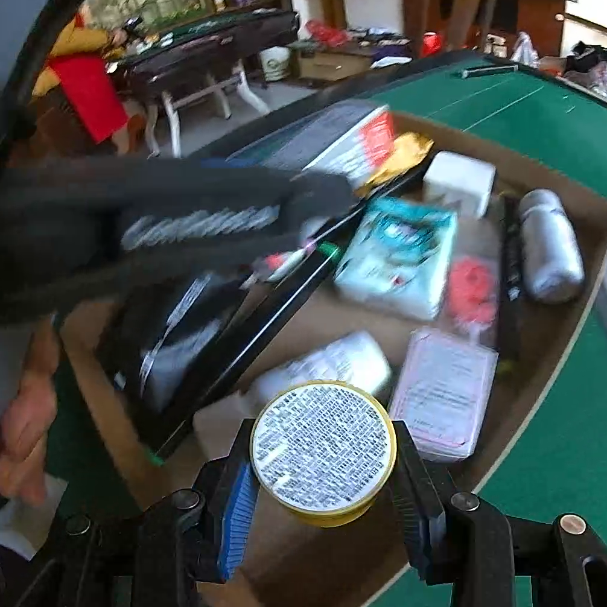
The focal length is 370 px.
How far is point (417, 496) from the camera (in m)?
0.079
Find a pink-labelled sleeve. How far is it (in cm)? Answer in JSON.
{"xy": [444, 391], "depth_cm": 12.8}
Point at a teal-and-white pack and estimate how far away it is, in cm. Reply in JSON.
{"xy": [399, 258], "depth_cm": 18.3}
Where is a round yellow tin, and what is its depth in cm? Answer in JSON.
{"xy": [324, 451], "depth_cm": 9.7}
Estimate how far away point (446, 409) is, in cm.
12.5
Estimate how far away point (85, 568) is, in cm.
5.2
